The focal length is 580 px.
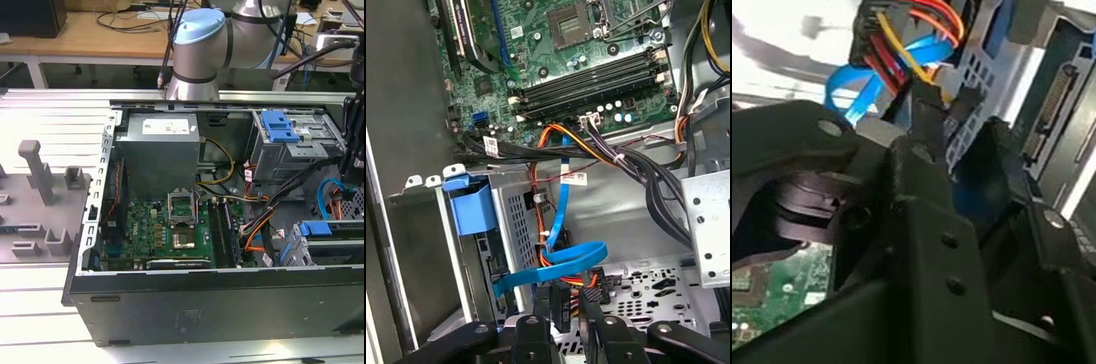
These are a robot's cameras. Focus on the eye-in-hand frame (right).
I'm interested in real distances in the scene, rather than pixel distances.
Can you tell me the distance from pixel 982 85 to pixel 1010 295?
134 millimetres

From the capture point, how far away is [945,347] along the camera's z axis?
0.070m

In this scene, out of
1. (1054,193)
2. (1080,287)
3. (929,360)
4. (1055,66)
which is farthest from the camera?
(1054,193)

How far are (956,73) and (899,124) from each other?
116mm

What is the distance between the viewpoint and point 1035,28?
0.165 metres

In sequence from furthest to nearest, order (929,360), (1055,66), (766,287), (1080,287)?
(766,287) → (1055,66) → (1080,287) → (929,360)

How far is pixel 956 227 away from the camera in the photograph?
0.096 meters

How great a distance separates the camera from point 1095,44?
0.187 metres

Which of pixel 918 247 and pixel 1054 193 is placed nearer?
pixel 918 247

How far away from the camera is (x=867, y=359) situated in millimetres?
73

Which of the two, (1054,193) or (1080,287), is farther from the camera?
(1054,193)

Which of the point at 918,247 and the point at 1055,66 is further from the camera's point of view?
the point at 1055,66

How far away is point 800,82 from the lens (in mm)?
340

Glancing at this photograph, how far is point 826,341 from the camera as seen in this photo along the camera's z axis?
73mm

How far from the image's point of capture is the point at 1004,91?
0.698 feet

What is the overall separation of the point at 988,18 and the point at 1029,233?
13.4 cm

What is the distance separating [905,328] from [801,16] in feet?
0.896

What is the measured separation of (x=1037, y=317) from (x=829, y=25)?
259 millimetres

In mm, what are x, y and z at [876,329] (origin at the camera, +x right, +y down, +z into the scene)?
(-5, 20, 78)

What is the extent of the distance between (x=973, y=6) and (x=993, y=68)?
1.38 inches

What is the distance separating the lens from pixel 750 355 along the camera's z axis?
0.067m

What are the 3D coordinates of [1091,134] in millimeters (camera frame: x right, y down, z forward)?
(66, -18, 217)

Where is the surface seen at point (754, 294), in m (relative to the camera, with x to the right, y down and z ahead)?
(-0.110, 0.077, 0.401)
